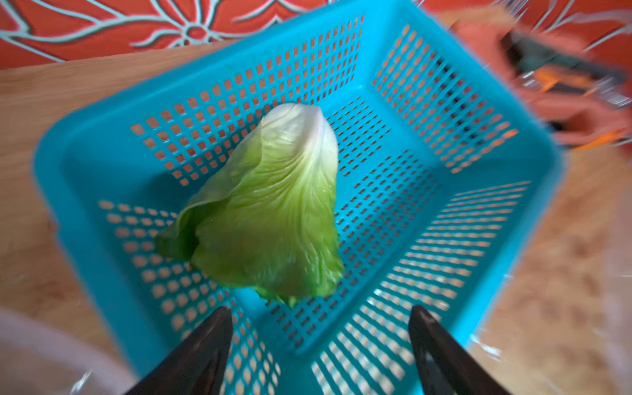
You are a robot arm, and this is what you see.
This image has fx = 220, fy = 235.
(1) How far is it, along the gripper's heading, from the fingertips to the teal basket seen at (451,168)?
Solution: approximately 21.4 cm
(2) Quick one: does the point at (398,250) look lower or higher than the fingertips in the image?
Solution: higher
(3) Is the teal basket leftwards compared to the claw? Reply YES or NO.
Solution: NO
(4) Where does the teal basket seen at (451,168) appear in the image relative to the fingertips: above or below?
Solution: above
